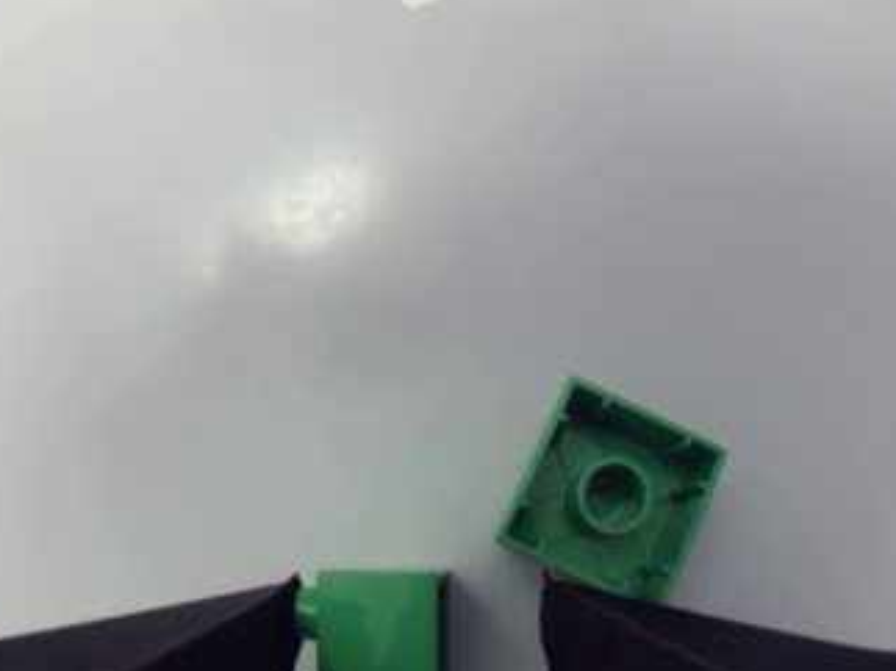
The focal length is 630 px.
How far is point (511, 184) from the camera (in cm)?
14.1
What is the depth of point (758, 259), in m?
0.131
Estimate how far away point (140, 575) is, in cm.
13.2
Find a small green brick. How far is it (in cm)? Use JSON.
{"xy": [381, 666], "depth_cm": 9.6}
